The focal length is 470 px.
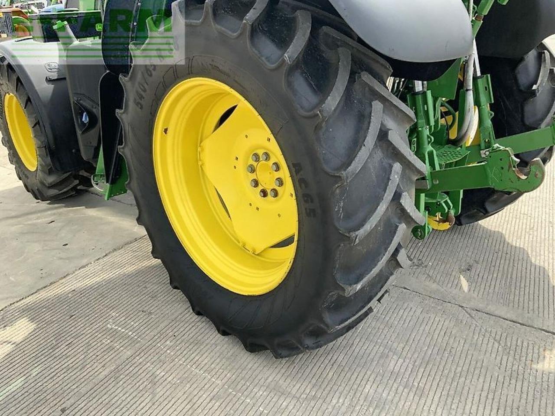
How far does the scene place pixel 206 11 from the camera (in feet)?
5.01

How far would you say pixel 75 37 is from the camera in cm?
293

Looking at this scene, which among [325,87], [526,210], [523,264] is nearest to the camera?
[325,87]

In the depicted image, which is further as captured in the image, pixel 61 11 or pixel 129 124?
pixel 61 11

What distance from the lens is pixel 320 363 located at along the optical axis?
1942 mm

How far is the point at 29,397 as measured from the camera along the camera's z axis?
1.82 meters

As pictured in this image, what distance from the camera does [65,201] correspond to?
3.65m

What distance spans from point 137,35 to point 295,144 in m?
1.23

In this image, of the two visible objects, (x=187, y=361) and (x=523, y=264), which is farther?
(x=523, y=264)

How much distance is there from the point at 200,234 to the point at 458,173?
3.84ft

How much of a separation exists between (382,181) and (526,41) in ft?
4.24

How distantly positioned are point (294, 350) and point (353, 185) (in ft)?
2.36

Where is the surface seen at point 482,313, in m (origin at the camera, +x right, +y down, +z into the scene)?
(0.98, 0.50, 2.22)

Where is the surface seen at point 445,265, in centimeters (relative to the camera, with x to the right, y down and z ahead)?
(93, 32, 260)

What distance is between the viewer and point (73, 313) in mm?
2279

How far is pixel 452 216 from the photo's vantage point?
2.19 metres

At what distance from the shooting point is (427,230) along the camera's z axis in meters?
2.09

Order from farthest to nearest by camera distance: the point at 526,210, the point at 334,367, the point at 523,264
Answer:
the point at 526,210 → the point at 523,264 → the point at 334,367

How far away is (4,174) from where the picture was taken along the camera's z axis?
167 inches

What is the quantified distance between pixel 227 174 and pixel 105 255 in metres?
1.16

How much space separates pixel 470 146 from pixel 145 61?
60.1 inches

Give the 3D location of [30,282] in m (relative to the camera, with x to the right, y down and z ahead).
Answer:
(-1.36, 0.41, 2.57)

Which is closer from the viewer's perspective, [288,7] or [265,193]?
[288,7]
